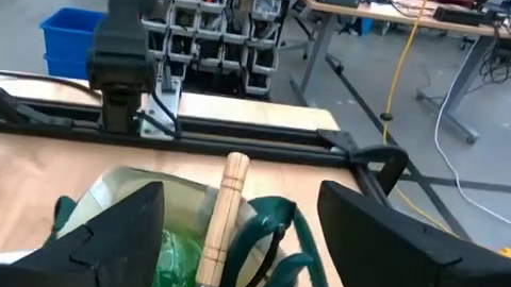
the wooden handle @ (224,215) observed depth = 23.7 cm
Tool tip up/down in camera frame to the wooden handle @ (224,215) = Down
